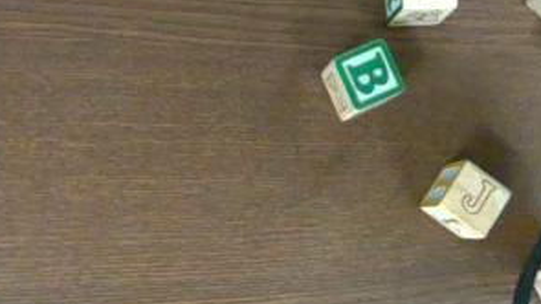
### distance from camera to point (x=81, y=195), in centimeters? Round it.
~32 cm

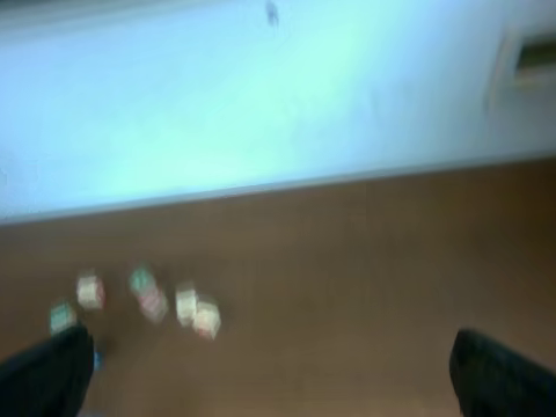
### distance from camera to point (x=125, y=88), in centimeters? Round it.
~62 cm

